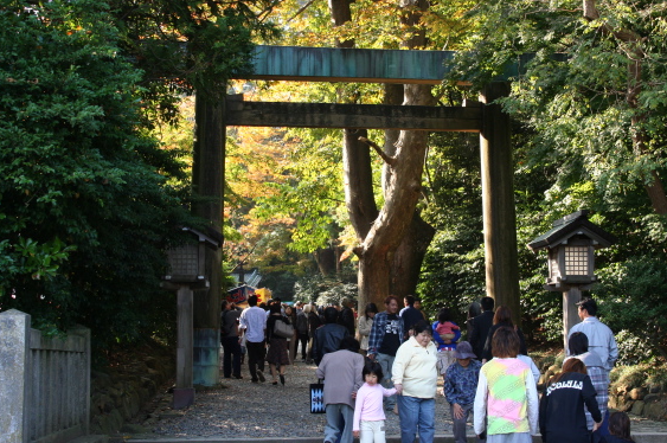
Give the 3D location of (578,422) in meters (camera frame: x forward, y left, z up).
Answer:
(6.64, -2.06, -1.69)

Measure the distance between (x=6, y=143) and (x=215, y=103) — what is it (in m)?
4.84

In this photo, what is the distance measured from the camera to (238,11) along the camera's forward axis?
11.2 meters

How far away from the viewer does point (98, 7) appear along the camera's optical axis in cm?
744

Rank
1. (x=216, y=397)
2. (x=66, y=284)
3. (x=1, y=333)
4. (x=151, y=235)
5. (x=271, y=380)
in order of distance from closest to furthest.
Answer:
(x=1, y=333), (x=66, y=284), (x=151, y=235), (x=216, y=397), (x=271, y=380)

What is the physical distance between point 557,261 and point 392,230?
22.9ft

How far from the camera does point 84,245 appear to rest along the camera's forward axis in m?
7.74

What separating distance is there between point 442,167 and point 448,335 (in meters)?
11.4

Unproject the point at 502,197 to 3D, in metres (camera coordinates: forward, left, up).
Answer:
(14.61, -3.12, 0.45)

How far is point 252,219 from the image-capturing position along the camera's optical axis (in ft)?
126

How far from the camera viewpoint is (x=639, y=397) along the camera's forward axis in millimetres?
11839

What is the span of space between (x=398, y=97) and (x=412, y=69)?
536 cm

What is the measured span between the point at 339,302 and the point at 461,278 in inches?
551

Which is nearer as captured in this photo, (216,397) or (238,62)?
(238,62)

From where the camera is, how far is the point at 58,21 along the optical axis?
7428mm

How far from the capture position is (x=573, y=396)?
6.65m

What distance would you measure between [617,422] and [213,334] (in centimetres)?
821

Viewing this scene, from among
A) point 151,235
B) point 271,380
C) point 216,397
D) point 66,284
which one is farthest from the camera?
point 271,380

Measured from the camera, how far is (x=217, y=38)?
32.5 ft

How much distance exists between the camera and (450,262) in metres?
21.2

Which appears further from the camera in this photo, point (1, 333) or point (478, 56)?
point (478, 56)

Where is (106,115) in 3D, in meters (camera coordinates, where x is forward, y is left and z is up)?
(7.42, 2.09, 0.97)

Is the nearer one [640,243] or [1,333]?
[1,333]
